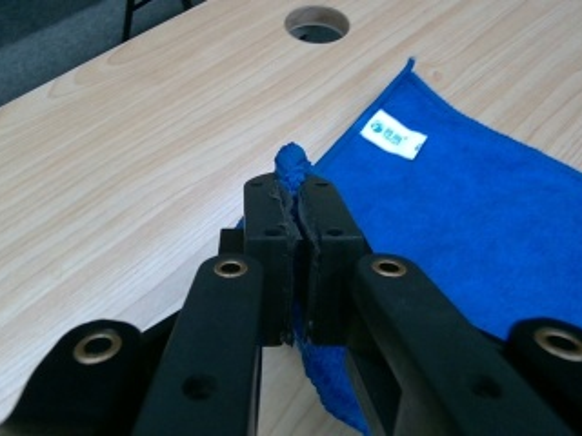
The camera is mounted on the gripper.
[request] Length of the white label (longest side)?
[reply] Approximately 0.032 m.
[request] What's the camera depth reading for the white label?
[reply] Approximately 0.230 m.
